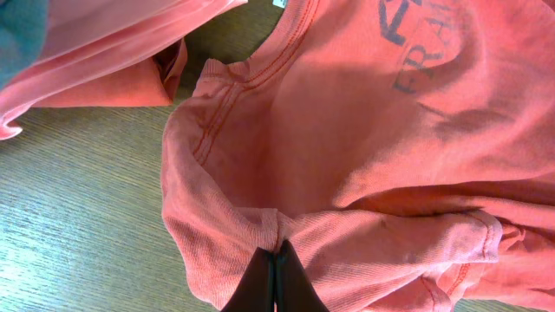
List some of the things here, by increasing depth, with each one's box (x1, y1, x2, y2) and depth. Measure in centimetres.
1. pink cloth: [0, 0, 245, 140], 12.7 cm
2. pink cloth: [34, 39, 186, 107], 16.8 cm
3. pink cloth: [161, 0, 555, 312], 19.0 cm

